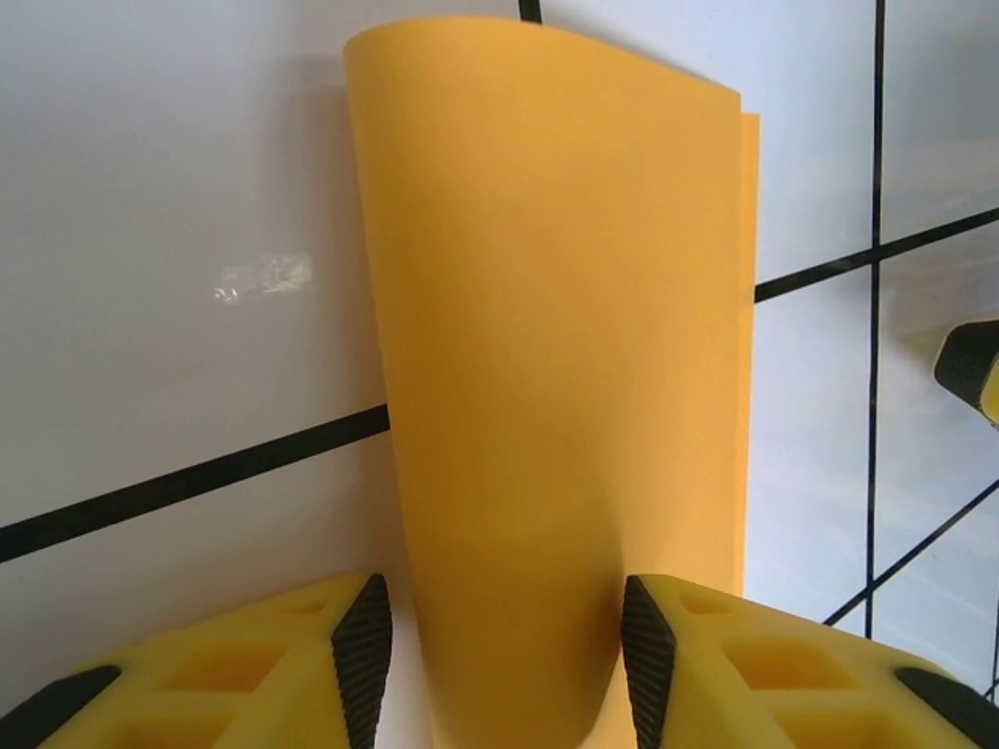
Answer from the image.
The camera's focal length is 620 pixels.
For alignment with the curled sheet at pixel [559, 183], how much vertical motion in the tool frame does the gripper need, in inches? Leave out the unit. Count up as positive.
+2

